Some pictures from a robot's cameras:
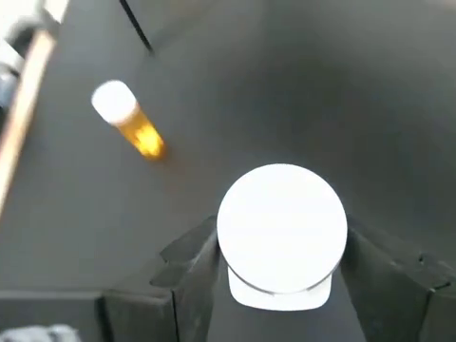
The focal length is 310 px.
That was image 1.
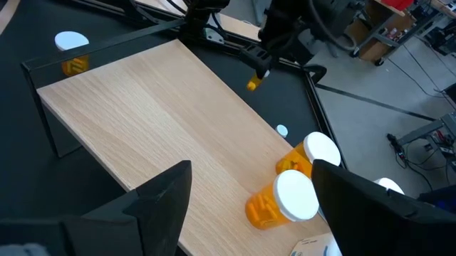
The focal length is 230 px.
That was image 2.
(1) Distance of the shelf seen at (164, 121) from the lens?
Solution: Roughly 10.3 inches
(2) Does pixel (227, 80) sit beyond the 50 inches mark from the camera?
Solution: No
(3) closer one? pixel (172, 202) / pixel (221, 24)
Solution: Pixel (172, 202)
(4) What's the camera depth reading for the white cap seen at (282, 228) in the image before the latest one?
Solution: Roughly 3.5 inches
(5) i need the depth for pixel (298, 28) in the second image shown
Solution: Roughly 15.2 inches
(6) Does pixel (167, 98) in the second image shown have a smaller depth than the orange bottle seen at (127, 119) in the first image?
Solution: No
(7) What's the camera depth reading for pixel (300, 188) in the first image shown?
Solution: Roughly 3.7 inches
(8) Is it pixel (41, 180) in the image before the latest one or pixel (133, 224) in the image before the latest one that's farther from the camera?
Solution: Pixel (41, 180) in the image before the latest one
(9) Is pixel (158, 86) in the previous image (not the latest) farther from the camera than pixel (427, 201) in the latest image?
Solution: No
